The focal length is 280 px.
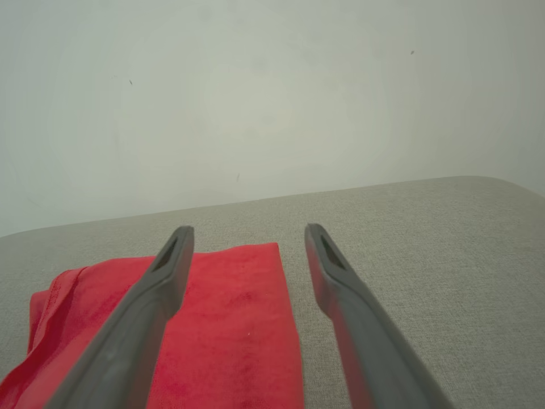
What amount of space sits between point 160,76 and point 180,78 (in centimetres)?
4.4

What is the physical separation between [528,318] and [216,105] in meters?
0.59

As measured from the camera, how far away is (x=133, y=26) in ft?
1.85

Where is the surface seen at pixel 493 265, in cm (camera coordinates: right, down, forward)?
(21.1, 5.8, 26.5)

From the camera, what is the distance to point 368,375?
5.8 cm

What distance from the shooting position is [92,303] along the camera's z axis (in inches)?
8.46

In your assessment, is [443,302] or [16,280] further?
[16,280]

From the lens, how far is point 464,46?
0.55 meters

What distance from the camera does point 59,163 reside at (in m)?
0.68

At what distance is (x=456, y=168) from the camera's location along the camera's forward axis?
0.63m

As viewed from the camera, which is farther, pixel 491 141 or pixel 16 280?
pixel 491 141

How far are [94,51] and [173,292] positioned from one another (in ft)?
2.31

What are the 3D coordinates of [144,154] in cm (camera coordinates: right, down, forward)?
(-30.5, -11.9, 66.1)

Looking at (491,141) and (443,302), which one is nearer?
(443,302)

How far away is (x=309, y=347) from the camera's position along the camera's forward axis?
21.0cm

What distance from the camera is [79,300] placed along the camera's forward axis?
216 millimetres

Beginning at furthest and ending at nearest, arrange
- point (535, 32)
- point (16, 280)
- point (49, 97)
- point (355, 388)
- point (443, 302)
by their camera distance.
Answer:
point (49, 97), point (535, 32), point (16, 280), point (443, 302), point (355, 388)

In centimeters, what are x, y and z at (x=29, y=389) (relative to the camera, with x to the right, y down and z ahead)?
(-16.7, 12.7, 16.8)

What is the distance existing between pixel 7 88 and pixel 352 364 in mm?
905

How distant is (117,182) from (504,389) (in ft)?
2.53

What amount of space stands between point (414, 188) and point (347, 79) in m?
0.27

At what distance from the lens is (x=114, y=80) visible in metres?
0.60

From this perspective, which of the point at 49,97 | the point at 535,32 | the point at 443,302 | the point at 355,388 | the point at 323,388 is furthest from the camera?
the point at 49,97
